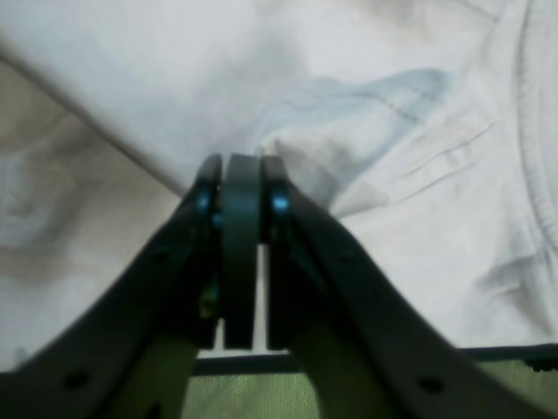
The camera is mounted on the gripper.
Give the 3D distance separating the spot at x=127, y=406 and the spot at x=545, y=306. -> About 23.3 cm, straight-line.
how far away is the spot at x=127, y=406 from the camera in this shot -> About 5.8 cm.
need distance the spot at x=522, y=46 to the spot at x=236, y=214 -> approx 17.2 cm
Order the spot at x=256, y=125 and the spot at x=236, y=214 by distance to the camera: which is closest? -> The spot at x=236, y=214 is closest.
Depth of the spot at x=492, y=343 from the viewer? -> Somewhere near 23.3 cm.
